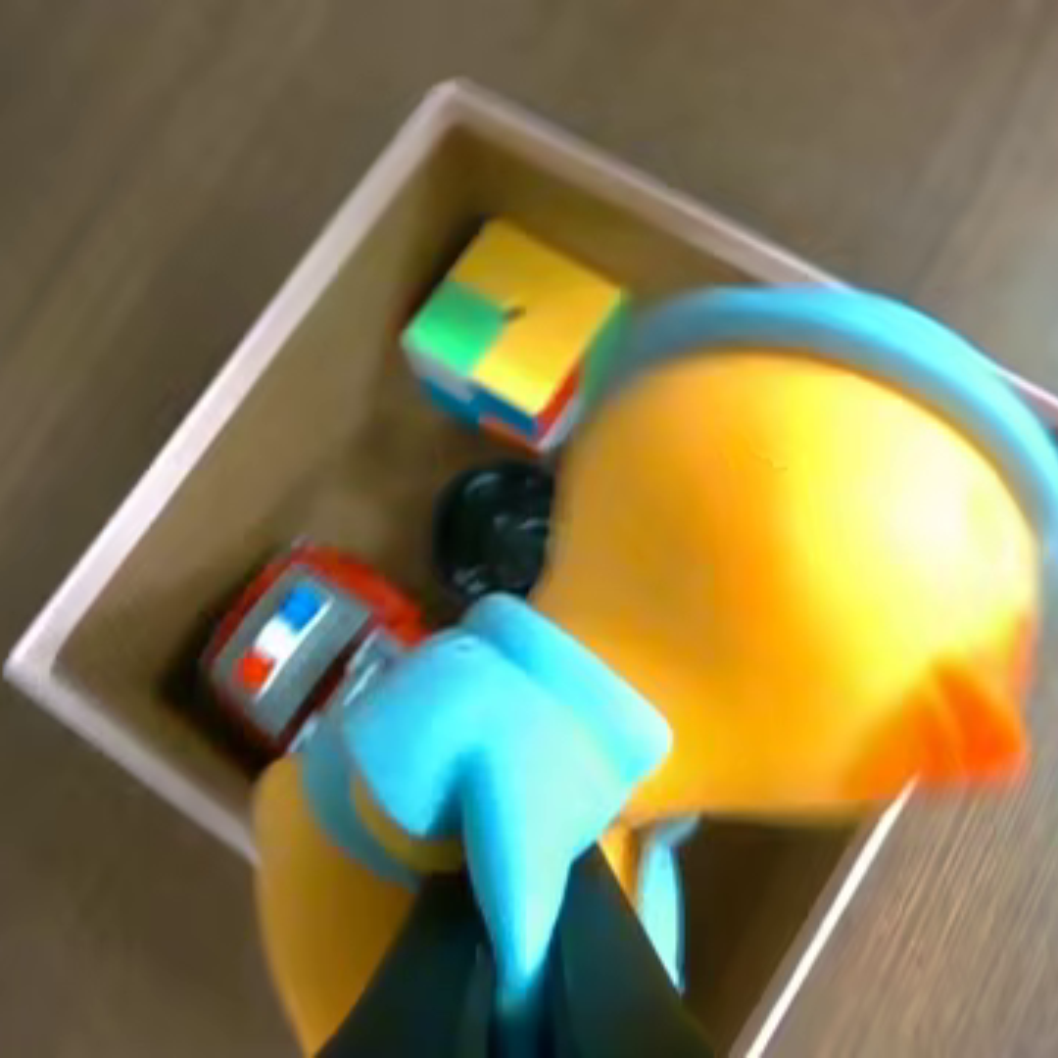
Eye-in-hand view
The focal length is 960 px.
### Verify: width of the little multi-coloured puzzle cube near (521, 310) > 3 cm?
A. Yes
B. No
A

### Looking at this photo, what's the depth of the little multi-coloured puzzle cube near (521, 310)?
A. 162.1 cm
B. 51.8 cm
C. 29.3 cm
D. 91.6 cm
C

